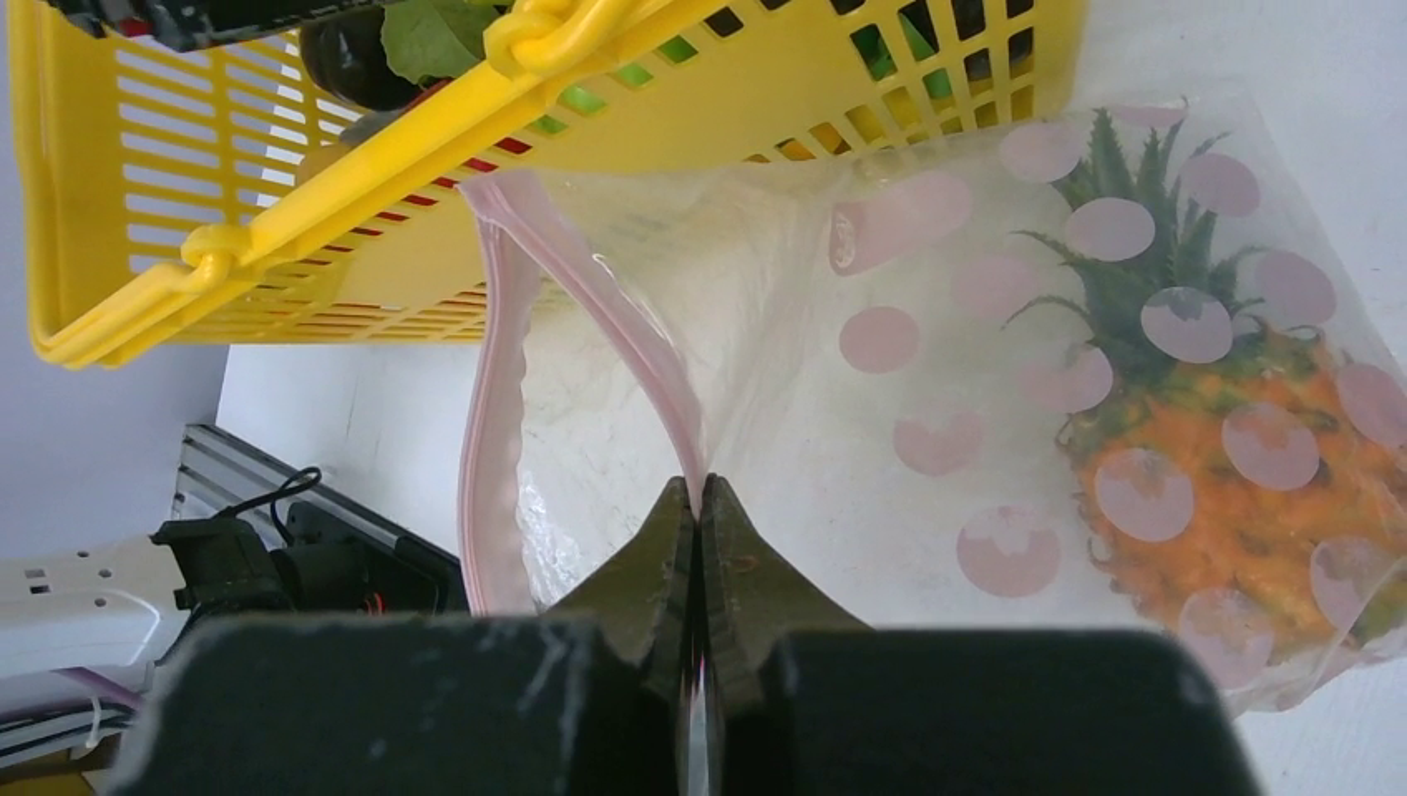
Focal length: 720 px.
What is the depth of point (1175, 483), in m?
0.242
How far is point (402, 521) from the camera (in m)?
0.547
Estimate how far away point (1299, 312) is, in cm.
25.8
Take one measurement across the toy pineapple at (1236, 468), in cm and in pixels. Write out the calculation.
Physical span ~ 20.3 cm
Edges: (1163, 135), (1279, 659)
Apparent span = sqrt((1279 - 1163)**2 + (659 - 135)**2) = 537 px
